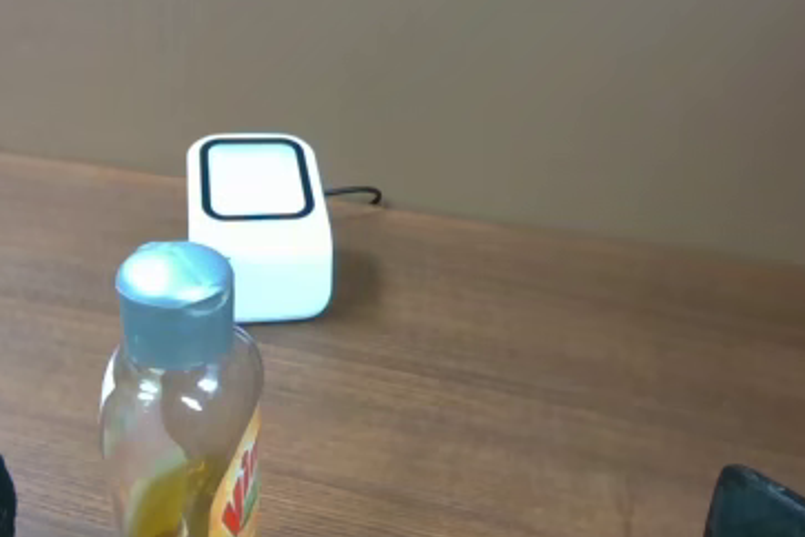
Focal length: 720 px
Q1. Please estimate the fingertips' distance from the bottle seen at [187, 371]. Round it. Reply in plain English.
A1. Something like 4 inches.

